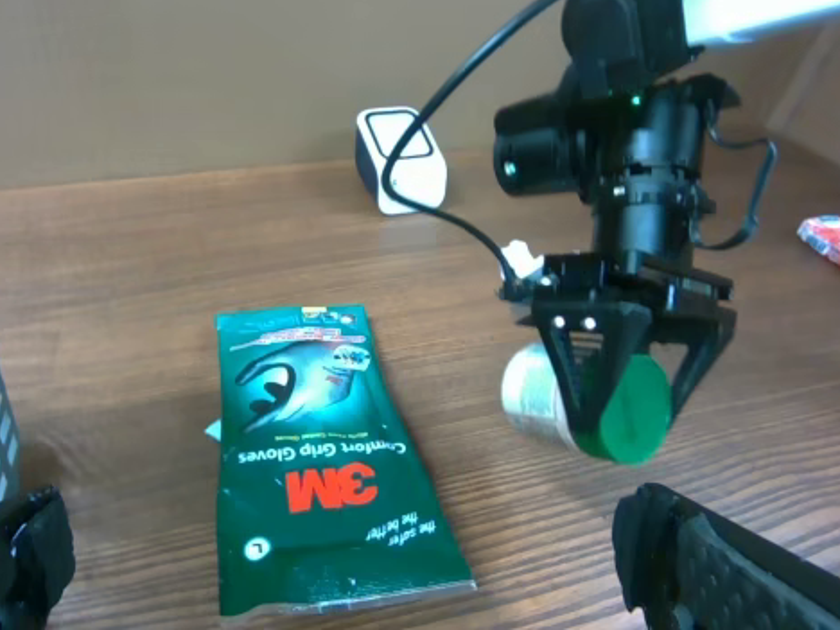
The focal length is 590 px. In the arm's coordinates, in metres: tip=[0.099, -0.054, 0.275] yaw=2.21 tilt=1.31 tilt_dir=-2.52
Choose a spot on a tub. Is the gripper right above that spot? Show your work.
Tub: pixel (639, 415)
Spot straight below the gripper: below the image
Gap right in the image ~ 0.177 m
Gap up in the image ~ 0.163 m
Image right, in the arm's axes = (cos(yaw), sin(yaw)) = (cos(2.21), sin(2.21)) = (-0.597, 0.803)
Image up, in the arm's axes = (-sin(yaw), cos(yaw)) = (-0.803, -0.597)
Move = gap right * image right + gap up * image up = 0.177 * (-0.597, 0.803) + 0.163 * (-0.803, -0.597) = (-0.237, 0.045) m
Target = tip + move = (0.099, -0.054) + (-0.237, 0.045) = (-0.138, -0.009) m
Length of the move = sqrt((-0.237)**2 + 0.045**2) = 0.241 m
Lined up (within 0.02 m)? 0.241 >= 0.02, so no
